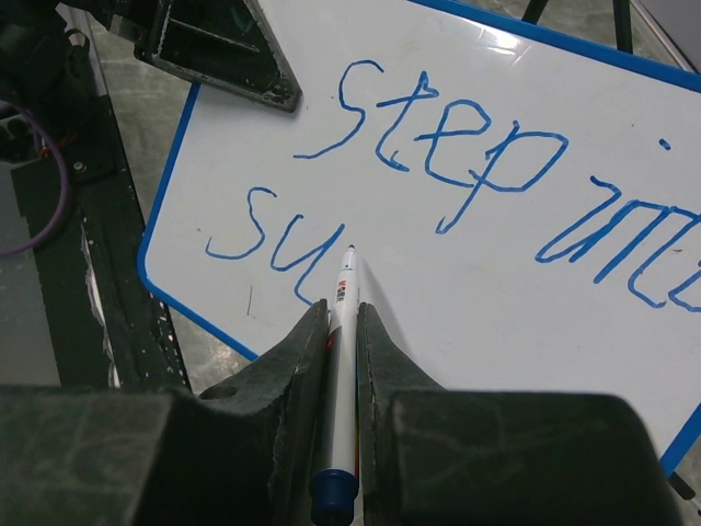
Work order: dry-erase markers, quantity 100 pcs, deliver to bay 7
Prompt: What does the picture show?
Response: A gripper is holding a marker over a blue-edged whiteboard with blue handwriting on it.

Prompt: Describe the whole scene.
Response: A dark gripper holds a white marker with a dark blue end over a whiteboard with a blue edge. Blue handwriting covers part of the board, including the word "step". Dark equipment and a purple cable are at the left, and a grey floor shows around the board.

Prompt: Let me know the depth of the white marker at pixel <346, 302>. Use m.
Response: 0.151 meters

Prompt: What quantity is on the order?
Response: 100 pcs

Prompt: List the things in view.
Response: A gripper, a marker, a whiteboard with blue writing, dark equipment, a purple cable and a grey floor.

